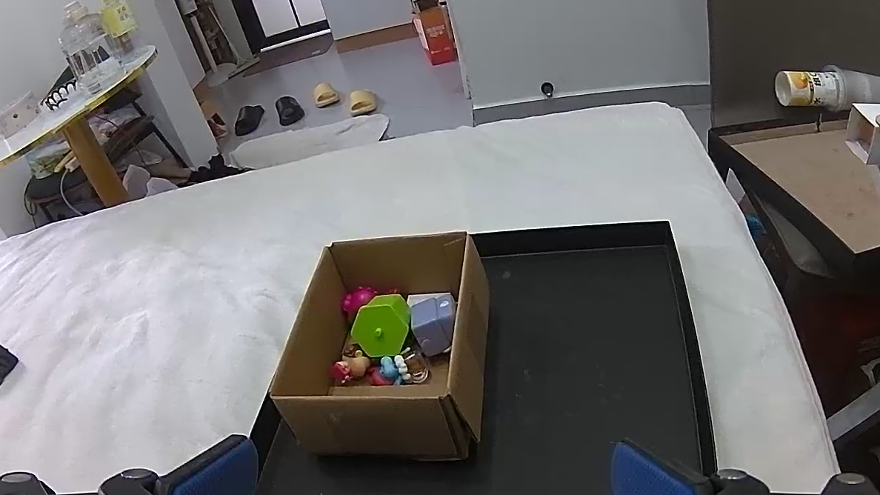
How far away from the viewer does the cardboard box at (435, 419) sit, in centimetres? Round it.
It's 41 cm away.
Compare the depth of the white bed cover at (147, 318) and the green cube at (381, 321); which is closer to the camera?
That would be the green cube.
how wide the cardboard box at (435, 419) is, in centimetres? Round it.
Close to 17 cm.
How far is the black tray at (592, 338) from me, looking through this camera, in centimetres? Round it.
I'd say 52 cm.
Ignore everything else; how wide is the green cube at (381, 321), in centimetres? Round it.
My estimate is 5 cm.
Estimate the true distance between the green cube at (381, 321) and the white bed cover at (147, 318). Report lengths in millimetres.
roughly 419 mm
